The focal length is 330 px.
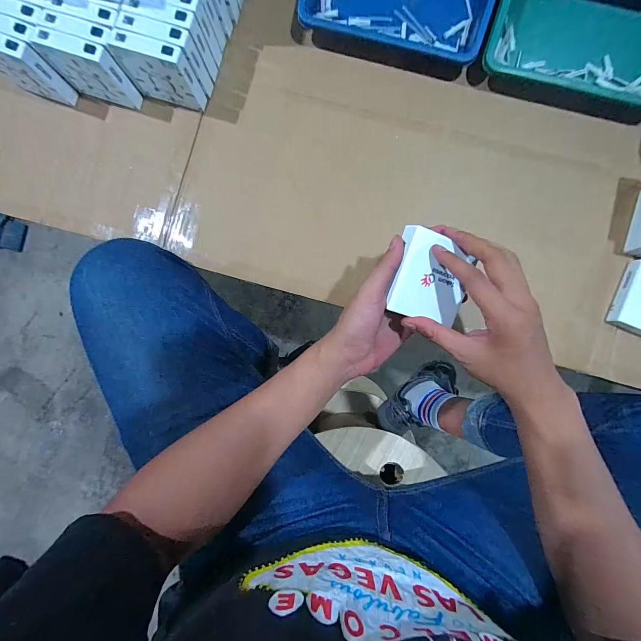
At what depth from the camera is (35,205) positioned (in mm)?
467

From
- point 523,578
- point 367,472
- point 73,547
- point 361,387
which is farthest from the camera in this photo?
point 361,387

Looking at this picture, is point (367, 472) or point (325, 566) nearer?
point (325, 566)

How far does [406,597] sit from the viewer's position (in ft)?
0.948

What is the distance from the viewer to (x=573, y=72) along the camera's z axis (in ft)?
1.425

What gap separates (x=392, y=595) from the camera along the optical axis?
11.32 inches

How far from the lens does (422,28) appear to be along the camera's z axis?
1.456ft

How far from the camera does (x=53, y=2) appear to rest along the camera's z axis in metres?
0.394

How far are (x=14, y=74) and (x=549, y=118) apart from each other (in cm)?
69.8

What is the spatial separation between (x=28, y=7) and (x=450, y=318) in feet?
1.992

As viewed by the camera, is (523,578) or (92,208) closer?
(523,578)

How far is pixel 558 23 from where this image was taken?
1.427 feet

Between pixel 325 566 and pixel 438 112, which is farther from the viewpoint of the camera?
pixel 438 112

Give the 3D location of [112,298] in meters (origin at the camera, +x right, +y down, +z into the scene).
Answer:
(-0.231, -0.024, 0.371)

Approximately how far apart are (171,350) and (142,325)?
0.041 m

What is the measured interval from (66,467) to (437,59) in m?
1.600

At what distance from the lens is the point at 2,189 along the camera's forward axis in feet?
1.534

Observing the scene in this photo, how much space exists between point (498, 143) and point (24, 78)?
25.03 inches

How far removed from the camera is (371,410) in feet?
2.728

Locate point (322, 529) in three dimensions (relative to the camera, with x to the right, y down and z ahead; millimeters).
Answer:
(2, 235, 375)

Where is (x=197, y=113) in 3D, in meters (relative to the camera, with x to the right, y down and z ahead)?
(-0.173, -0.289, 0.468)

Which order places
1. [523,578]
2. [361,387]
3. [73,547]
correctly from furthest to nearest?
[361,387] > [523,578] > [73,547]

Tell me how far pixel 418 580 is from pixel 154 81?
643 millimetres
